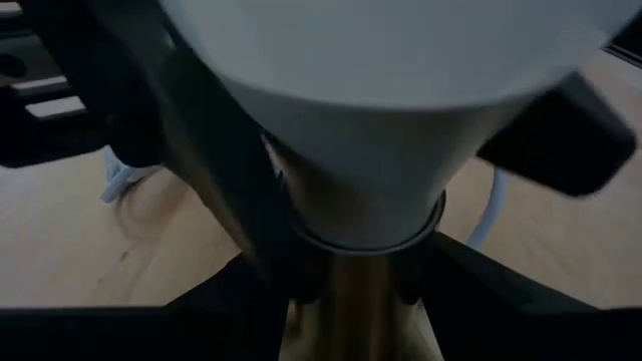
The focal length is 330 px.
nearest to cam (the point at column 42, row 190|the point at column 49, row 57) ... The point at column 49, row 57
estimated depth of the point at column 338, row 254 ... 7.2cm
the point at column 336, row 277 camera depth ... 7.6cm
